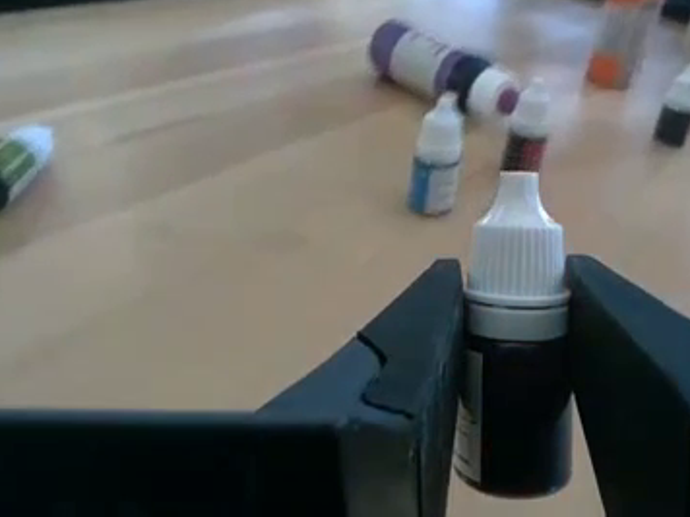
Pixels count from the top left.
> How wide must the gripper open to fit around the white cap at (518, 235) in cm?
1.4 cm.
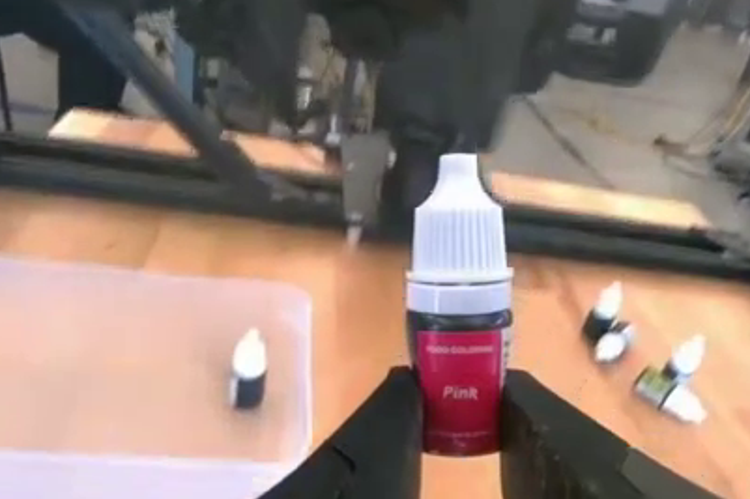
> How wide must the gripper open to fit around the bottle at (459, 277) in cm?
1.6 cm.
